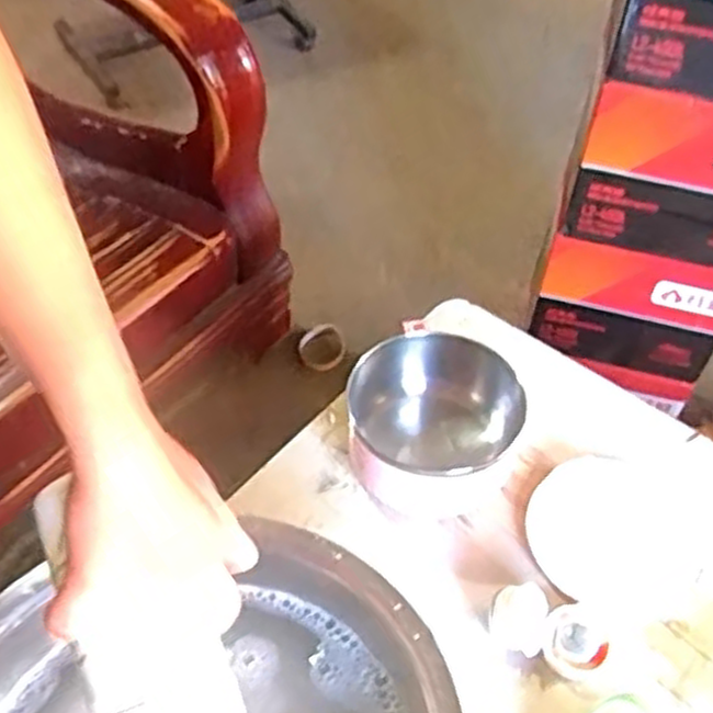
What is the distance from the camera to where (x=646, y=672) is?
0.61 metres

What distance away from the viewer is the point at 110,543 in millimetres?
417

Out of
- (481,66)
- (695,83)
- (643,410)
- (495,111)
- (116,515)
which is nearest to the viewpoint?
(116,515)

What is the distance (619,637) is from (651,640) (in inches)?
0.97

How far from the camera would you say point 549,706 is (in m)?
0.60

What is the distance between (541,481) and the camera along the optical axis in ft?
2.36

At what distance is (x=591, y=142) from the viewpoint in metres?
0.92

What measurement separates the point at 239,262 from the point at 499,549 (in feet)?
2.14

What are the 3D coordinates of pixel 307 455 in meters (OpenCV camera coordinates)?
(-0.042, 0.088, 0.745)

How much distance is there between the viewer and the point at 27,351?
1.306 feet

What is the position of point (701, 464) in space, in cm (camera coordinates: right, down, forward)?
(31.3, 9.7, 73.5)

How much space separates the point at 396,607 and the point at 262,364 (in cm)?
89.8

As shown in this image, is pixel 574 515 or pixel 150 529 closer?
pixel 150 529

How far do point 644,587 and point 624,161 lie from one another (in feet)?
1.59

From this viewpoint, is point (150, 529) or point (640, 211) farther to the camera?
point (640, 211)

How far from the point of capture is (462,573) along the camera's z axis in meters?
0.66

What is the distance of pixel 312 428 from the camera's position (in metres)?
0.77

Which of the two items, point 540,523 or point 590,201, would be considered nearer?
point 540,523

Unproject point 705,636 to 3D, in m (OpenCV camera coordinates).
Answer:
(0.272, 0.218, 0.622)

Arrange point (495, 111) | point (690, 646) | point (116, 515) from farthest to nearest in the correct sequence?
point (495, 111) > point (690, 646) > point (116, 515)

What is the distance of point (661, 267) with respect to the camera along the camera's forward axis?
1.00 meters

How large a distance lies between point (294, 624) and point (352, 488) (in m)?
0.16

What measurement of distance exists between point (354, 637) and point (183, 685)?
0.16 metres
